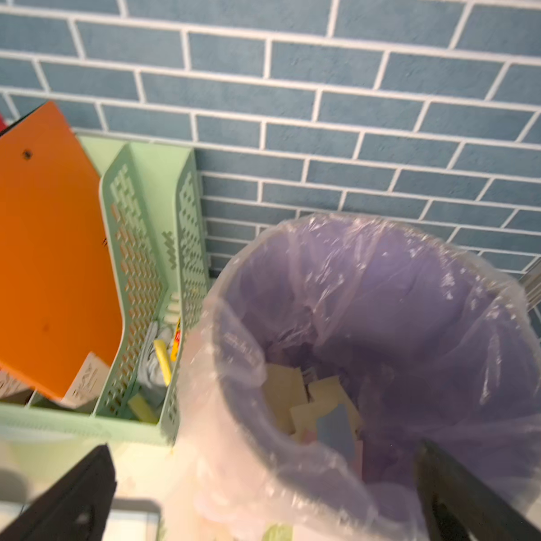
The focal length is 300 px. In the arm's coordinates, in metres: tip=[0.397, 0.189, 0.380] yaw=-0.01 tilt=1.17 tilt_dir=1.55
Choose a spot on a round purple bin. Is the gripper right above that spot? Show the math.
Round purple bin: pixel (474, 337)
Where the gripper would land: (246, 496)
Offset right in the image ≈ 0.192 m
Offset up in the image ≈ 0.109 m
Image right, in the arm's axes = (cos(yaw), sin(yaw)) = (cos(-0.01), sin(-0.01)) = (1.000, -0.010)
Image up, in the arm's axes = (-sin(yaw), cos(yaw)) = (0.010, 1.000)
Move = offset right · image right + offset up · image up = 0.192 · (1.000, -0.010) + 0.109 · (0.010, 1.000) = (0.193, 0.107) m
New position = tip + move = (0.397, 0.189) + (0.193, 0.107) = (0.590, 0.296) m
Length of the move = √(0.193² + 0.107²) = 0.221 m
Lined up (within 0.02 m)? 0.221 ≥ 0.02, so no
